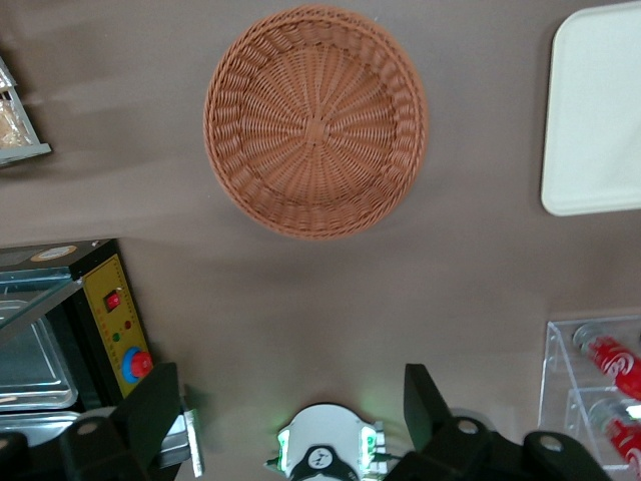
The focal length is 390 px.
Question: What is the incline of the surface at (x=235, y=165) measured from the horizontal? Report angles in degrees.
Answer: Approx. 54°.

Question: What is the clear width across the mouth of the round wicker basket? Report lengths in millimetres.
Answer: Approx. 274 mm.

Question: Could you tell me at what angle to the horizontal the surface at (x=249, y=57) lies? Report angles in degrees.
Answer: Approx. 58°.

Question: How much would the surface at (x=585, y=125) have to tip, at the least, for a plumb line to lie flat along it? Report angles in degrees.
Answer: Approx. 90°.

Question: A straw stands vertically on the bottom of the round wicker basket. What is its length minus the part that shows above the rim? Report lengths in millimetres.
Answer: Approx. 48 mm.

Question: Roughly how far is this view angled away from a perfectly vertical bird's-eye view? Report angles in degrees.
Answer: Approx. 20°.

